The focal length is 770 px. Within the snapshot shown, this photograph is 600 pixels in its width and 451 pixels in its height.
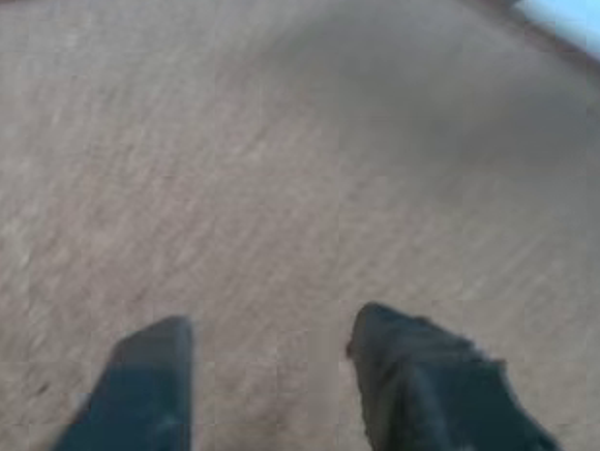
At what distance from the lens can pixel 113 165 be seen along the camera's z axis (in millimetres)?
174

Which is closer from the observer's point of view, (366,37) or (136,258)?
(136,258)

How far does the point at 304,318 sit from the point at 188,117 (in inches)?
2.77

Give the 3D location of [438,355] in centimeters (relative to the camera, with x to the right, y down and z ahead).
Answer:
(1.5, 1.4, 8.3)

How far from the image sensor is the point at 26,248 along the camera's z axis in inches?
5.71

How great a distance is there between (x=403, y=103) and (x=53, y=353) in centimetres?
15.4

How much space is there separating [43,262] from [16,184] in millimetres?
23

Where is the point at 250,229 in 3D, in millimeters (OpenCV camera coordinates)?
(-12, 1, 175)

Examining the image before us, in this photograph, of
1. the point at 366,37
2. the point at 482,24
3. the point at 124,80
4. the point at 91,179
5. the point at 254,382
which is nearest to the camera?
the point at 254,382

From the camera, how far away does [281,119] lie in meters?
0.22

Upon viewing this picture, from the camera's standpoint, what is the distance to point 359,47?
269mm

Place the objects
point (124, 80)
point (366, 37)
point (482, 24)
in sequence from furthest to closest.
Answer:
1. point (482, 24)
2. point (366, 37)
3. point (124, 80)

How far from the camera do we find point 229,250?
0.547ft

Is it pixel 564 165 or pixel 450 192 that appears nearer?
pixel 450 192

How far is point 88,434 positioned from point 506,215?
0.559 feet

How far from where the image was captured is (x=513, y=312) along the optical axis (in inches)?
7.38

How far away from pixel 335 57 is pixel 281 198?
0.282ft

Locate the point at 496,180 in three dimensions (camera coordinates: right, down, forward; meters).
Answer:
(0.057, -0.013, 0.232)

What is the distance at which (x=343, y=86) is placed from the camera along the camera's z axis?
0.799 feet

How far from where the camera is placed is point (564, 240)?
220 mm

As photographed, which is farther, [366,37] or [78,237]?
[366,37]

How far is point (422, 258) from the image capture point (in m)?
0.19

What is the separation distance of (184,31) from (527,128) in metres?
0.12
